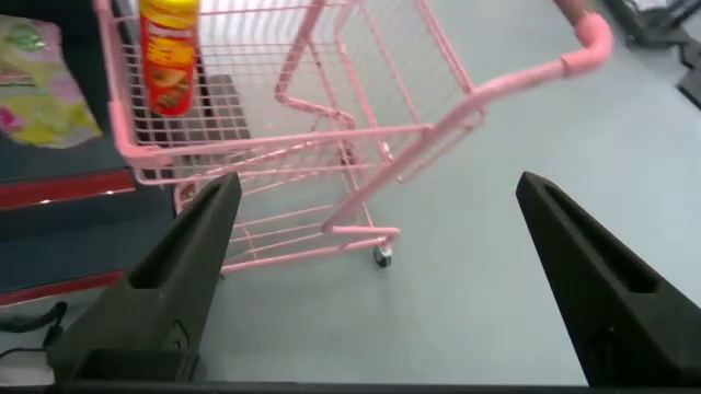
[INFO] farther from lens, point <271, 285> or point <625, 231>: Point <625, 231>.
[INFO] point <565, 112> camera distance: 1.8 m.
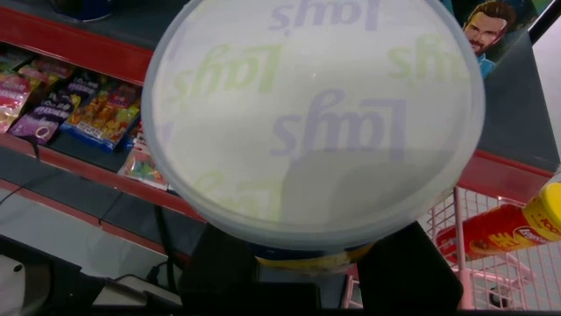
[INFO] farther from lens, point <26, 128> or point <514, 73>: Point <26, 128>.
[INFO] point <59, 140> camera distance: 0.7 m.
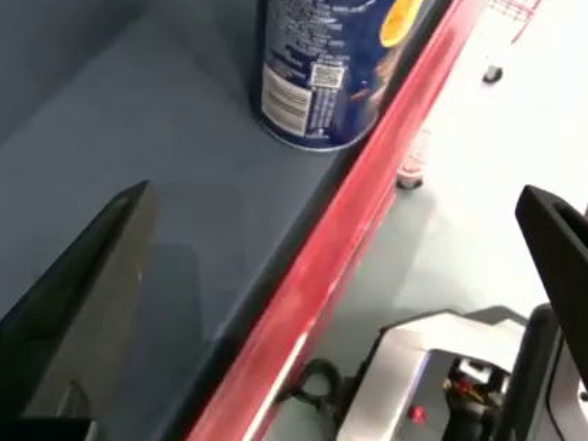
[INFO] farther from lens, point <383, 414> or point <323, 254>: Point <383, 414>.
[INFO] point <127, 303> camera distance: 0.1 m.
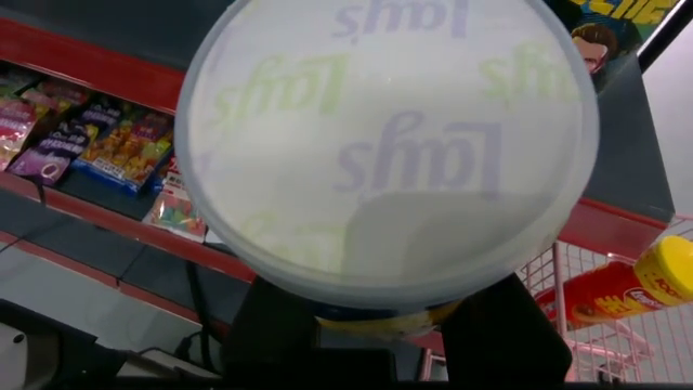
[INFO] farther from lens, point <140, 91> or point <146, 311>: Point <146, 311>.
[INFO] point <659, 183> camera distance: 0.3 m.
